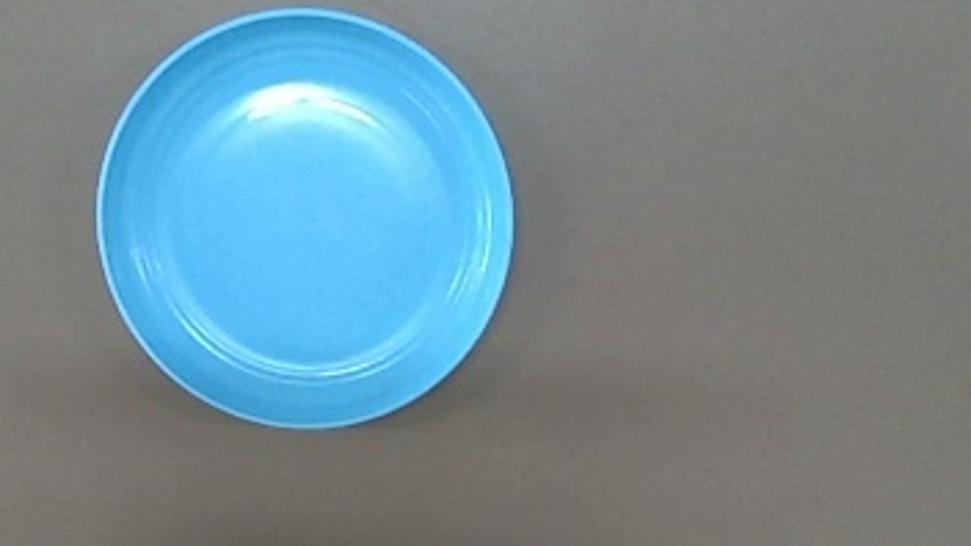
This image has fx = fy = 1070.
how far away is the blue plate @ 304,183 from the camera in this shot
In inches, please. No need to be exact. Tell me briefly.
The blue plate @ 304,183 sits 20 inches from the camera.
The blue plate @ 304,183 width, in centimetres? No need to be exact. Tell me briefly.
Measured across, the blue plate @ 304,183 comes to 20 centimetres.
